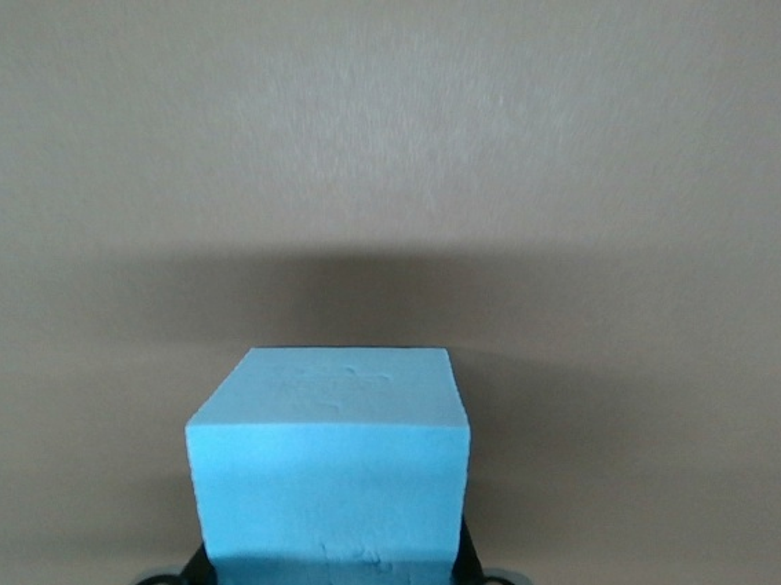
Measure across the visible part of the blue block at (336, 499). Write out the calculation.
Actual size ~ 6.2 cm
Endpoints: (197, 502), (461, 498)
Apparent size = sqrt((461 - 197)**2 + (502 - 498)**2) = 264 px
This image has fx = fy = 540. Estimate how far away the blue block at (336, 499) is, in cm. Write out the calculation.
Depth = focal length * actual size / apparent size = 540 * 6.2 / 264 = 12.7 cm
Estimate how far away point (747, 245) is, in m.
0.163
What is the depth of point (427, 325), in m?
0.172
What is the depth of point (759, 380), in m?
0.174
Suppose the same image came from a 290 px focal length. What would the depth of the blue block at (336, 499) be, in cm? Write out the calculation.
Depth = focal length * actual size / apparent size = 290 * 6.2 / 264 = 6.8 cm
